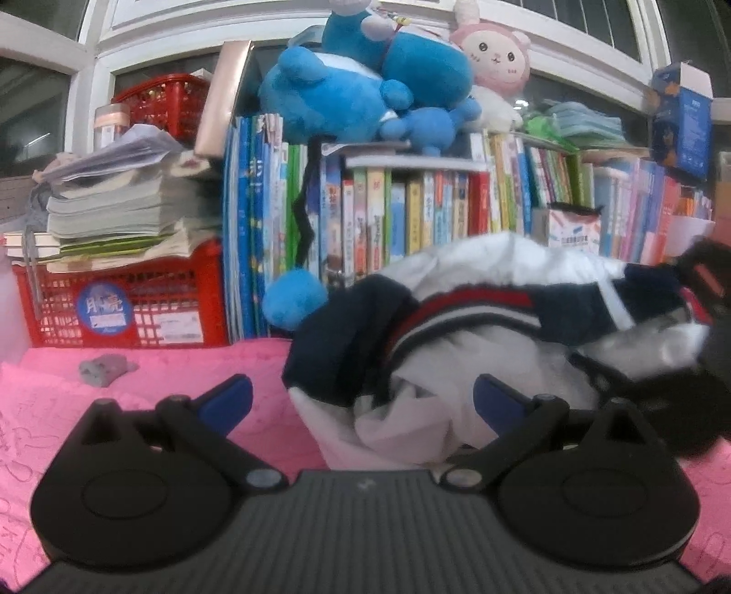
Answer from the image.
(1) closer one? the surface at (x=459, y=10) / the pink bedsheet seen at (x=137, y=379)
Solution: pink bedsheet seen at (x=137, y=379)
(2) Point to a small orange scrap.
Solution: Can't see any small orange scrap.
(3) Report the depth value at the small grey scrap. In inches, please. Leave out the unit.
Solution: 12.1
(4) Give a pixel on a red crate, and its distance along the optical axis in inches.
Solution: (x=124, y=302), 14.4 in
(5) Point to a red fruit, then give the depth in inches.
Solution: No red fruit in this image.
